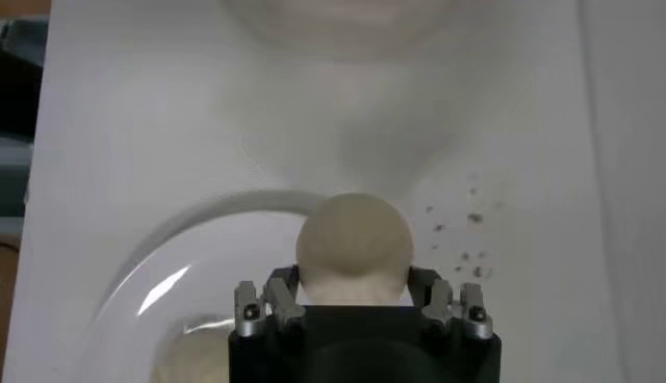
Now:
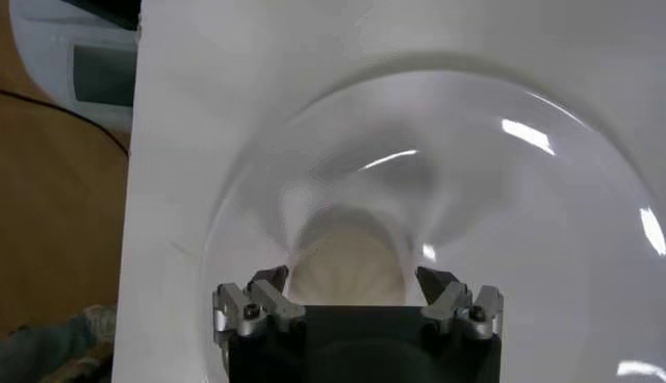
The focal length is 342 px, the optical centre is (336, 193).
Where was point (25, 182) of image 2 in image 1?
out of view
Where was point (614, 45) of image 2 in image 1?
[362, 189]
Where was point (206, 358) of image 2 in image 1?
out of view
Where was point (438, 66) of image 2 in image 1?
[250, 211]
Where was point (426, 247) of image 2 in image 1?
hidden
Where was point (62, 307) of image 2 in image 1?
out of view
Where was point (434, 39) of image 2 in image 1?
[246, 194]
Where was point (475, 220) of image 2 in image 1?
hidden
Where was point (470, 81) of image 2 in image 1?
[264, 225]
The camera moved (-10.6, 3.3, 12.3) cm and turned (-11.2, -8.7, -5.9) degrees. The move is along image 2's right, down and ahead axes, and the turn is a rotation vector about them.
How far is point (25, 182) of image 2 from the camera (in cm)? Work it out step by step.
Same point in image 1: out of view, so can't triangulate
Depth: about 99.9 cm
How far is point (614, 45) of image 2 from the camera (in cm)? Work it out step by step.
Same point in image 1: (362, 189)
Lens distortion: small
Corrected for the turn = (362, 189) rotated by (11.2, 8.7, 5.9) degrees = (420, 126)
Parallax in x = 420 - 614 = -194 px
Pixels from centre = 420 - 336 = 84 px
Depth = (focal length * move right - pixels from centre * move ahead) / parallax = (342 * (-10.6) - 84 * 12.3) / (-194) = (-3625.2 - 1033.2) / (-194) = -4658.4 / (-194) = 24.0 cm
